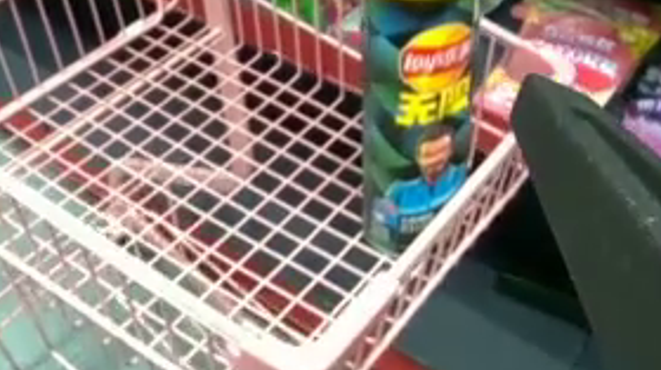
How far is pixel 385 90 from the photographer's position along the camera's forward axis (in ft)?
1.547

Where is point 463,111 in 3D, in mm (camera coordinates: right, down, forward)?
(79, -45, 492)

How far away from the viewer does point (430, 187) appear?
515mm

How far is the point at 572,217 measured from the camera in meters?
0.121

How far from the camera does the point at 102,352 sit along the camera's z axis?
108.4 cm

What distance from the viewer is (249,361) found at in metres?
0.366

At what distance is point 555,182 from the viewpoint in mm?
124

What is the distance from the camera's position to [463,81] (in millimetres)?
475

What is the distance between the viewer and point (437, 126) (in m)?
0.485

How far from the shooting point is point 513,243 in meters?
1.145
